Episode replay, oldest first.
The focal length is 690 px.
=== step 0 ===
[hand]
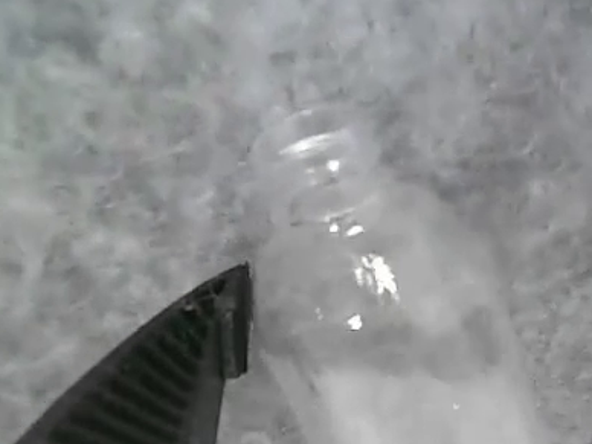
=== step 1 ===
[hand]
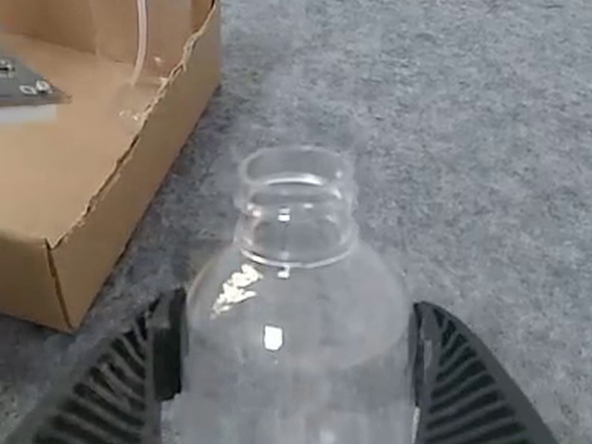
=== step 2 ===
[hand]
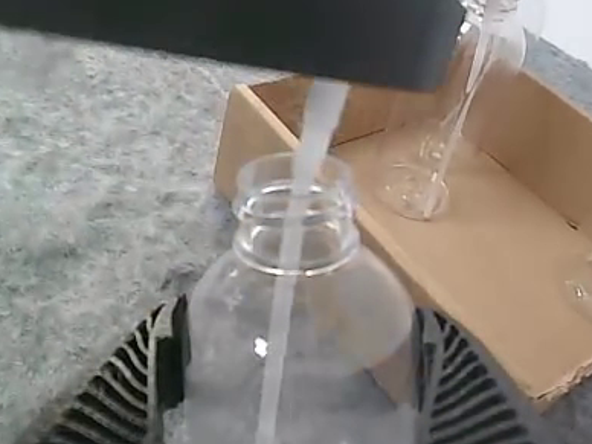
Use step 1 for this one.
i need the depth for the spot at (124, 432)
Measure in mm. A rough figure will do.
100 millimeters.
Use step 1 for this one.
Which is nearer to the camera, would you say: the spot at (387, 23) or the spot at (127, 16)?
The spot at (127, 16).
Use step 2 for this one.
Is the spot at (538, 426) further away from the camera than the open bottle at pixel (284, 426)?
No.
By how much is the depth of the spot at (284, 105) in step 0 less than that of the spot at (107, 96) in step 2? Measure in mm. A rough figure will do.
239 millimeters.
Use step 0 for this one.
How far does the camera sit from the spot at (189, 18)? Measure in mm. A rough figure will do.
124 millimeters.
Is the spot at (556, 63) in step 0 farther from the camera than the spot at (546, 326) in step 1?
No.
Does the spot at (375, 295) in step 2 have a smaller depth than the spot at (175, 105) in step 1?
Yes.
